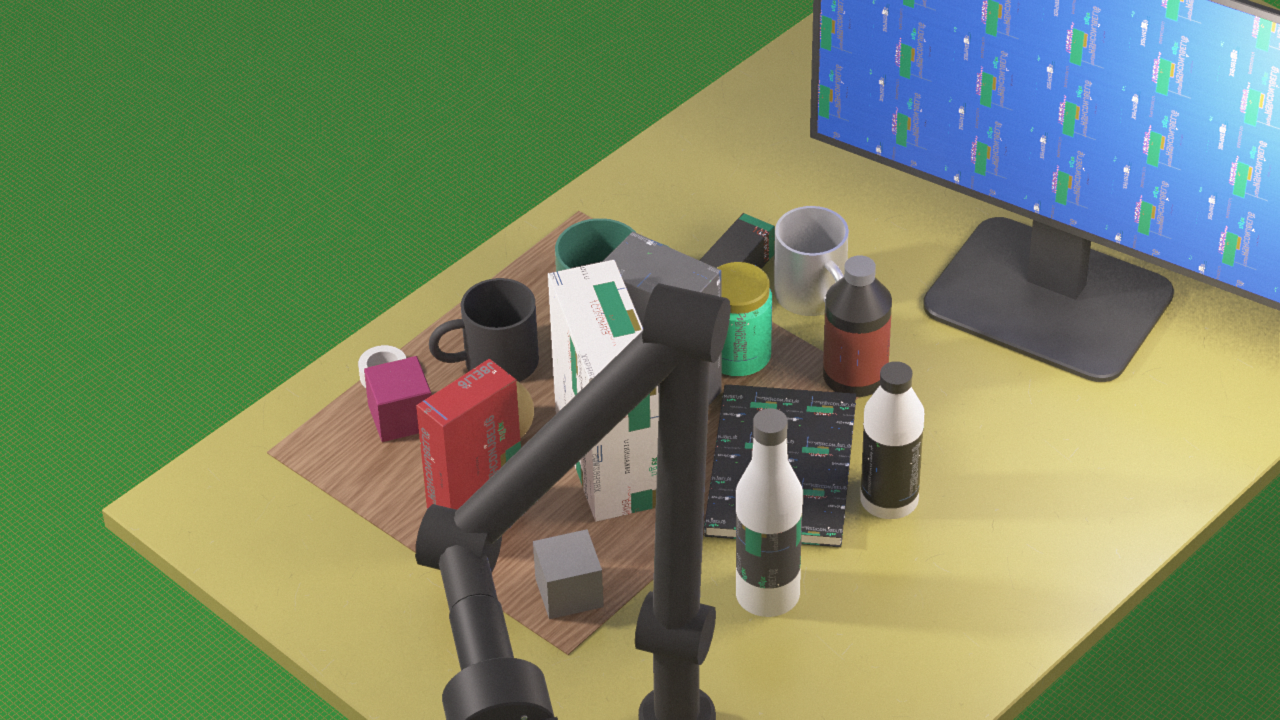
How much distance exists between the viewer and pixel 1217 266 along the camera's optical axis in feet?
9.697

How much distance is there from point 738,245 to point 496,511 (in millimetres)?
723

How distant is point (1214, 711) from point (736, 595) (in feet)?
4.122

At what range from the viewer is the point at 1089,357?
304.3 cm

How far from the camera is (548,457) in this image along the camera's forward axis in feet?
8.045

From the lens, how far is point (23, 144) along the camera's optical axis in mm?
4730

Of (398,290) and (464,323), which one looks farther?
(398,290)

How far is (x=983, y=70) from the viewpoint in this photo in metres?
2.957

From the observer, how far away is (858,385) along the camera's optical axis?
9.874 ft

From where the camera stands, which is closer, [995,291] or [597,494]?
[597,494]

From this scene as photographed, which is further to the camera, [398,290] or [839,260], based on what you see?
[398,290]

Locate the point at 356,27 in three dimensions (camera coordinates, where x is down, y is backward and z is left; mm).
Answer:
(-537, -4919, 458)

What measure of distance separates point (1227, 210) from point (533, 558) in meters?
0.739

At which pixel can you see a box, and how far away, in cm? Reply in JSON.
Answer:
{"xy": [578, 354], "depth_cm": 280.1}

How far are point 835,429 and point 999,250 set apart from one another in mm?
317

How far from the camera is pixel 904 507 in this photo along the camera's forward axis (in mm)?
2901

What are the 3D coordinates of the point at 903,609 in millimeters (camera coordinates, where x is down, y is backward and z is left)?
(232, -2828, -245)

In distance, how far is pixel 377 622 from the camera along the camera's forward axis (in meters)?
2.829
